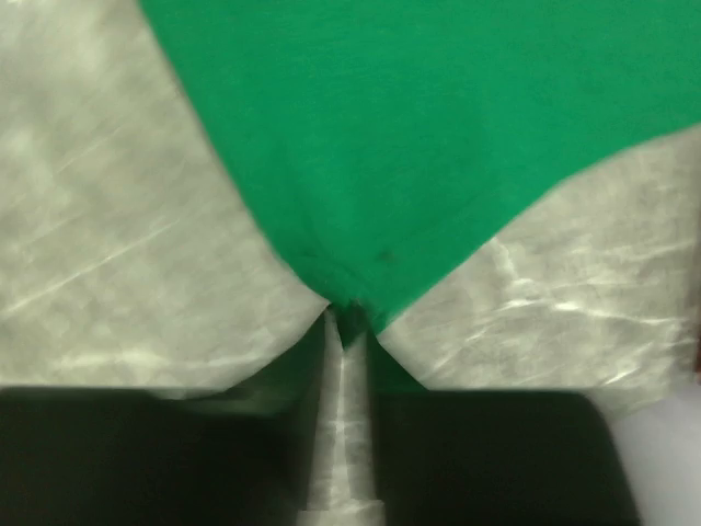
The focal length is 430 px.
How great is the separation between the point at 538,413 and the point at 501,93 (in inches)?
8.26

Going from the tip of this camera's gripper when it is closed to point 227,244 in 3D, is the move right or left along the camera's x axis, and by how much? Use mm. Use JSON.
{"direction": "left", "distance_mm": 58}

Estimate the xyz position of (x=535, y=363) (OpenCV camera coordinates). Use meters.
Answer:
(0.126, 0.073, 0.308)

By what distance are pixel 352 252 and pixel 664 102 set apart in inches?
7.73

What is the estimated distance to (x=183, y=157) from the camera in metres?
0.184

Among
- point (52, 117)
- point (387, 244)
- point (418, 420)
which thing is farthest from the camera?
point (387, 244)

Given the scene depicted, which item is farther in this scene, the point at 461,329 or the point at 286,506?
the point at 461,329

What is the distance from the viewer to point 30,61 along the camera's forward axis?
15.6 centimetres

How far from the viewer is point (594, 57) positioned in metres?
0.217

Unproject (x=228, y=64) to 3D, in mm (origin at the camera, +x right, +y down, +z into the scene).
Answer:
(-52, -77, 168)

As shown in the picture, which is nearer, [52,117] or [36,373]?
[52,117]

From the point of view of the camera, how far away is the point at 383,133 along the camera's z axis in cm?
19.9

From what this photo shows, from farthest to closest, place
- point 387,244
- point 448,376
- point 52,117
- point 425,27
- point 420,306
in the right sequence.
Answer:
point 448,376
point 420,306
point 387,244
point 425,27
point 52,117

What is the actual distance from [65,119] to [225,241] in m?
0.079

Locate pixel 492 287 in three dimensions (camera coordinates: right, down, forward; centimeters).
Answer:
(8.2, 1.6, 26.5)

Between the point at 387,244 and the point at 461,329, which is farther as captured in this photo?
the point at 461,329

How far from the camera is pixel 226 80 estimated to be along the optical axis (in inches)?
6.73

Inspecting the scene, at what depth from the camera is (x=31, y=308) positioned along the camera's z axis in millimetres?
193

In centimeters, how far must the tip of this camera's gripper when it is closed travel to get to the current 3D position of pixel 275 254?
7.9

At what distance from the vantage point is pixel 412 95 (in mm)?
197

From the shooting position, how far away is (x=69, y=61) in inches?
6.25

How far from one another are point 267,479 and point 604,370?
0.339 m

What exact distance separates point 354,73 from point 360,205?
0.192ft

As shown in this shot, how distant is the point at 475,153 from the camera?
22.1cm

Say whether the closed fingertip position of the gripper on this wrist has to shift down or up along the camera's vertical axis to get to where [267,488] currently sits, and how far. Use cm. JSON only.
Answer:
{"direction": "down", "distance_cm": 1.9}

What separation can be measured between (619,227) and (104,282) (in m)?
0.296

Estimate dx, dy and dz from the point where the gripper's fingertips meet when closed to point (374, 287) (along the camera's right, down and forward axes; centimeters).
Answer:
(1.3, -0.4, 8.0)
